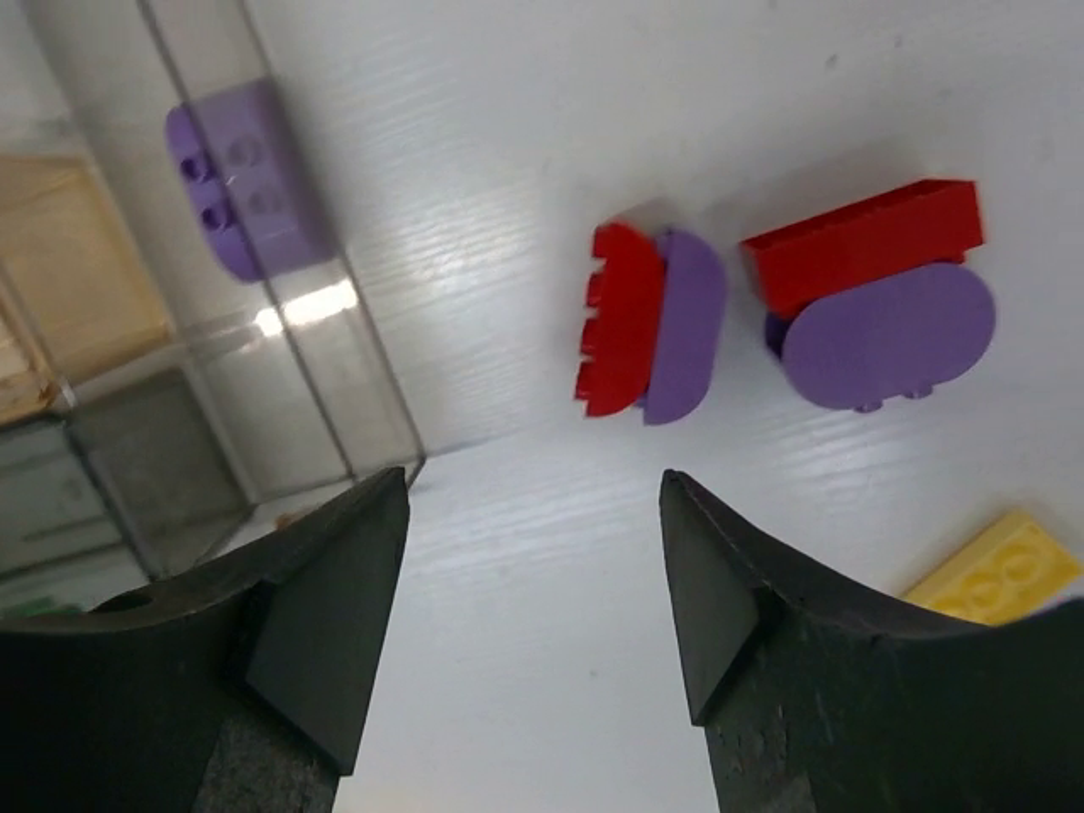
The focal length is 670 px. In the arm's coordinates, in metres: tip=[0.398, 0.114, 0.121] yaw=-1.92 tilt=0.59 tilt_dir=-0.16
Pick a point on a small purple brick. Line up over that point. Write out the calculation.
Small purple brick: at (254, 199)
Going straight down, the gripper lands at: (570, 390)
Offset right in the picture ≈ -0.105 m
Offset up in the picture ≈ 0.062 m
Picture right, in the arm's axes = (cos(yaw), sin(yaw)) = (cos(-1.92), sin(-1.92)) = (-0.342, -0.940)
Picture up, in the arm's axes = (-sin(yaw), cos(yaw)) = (0.940, -0.342)
Move = offset right × picture right + offset up × picture up = -0.105 × (-0.342, -0.940) + 0.062 × (0.940, -0.342) = (0.094, 0.077) m
Goal = tip + move = (0.398, 0.114) + (0.094, 0.077) = (0.492, 0.191) m
Distance to move = √(0.094² + 0.077²) = 0.122 m
Lined up already (within 0.02 m)? 0.122 ≥ 0.02, so no
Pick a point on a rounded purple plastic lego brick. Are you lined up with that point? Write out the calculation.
Rounded purple plastic lego brick: at (901, 334)
Going straight down, the gripper lands at: (570, 390)
Offset right in the picture ≈ 0.102 m
Offset up in the picture ≈ 0.022 m
Picture right, in the arm's axes = (cos(yaw), sin(yaw)) = (cos(-1.92), sin(-1.92)) = (-0.342, -0.940)
Picture up, in the arm's axes = (-sin(yaw), cos(yaw)) = (0.940, -0.342)
Move = offset right × picture right + offset up × picture up = 0.102 × (-0.342, -0.940) + 0.022 × (0.940, -0.342) = (-0.014, -0.103) m
Goal = tip + move = (0.398, 0.114) + (-0.014, -0.103) = (0.384, 0.011) m
Distance to move = √((-0.014)² + (-0.103)²) = 0.104 m
Lined up (within 0.02 m)? 0.104 ≥ 0.02, so no
